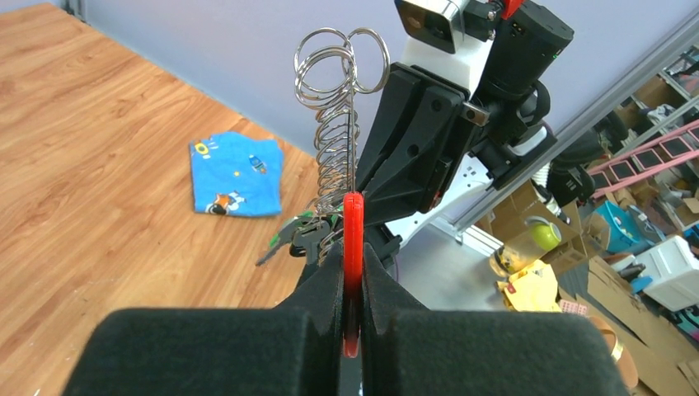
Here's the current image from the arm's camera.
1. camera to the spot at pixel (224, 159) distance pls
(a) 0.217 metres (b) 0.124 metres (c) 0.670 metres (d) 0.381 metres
c
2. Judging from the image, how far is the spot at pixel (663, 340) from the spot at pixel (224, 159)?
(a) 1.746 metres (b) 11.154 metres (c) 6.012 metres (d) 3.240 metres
d
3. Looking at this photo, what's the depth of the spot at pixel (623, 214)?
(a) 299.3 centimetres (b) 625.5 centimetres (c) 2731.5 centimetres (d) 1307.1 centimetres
a
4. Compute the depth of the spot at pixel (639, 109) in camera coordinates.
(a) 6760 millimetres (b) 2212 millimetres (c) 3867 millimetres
c
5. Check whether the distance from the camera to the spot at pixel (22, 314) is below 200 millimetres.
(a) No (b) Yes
a
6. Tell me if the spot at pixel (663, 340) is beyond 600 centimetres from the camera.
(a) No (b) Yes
a
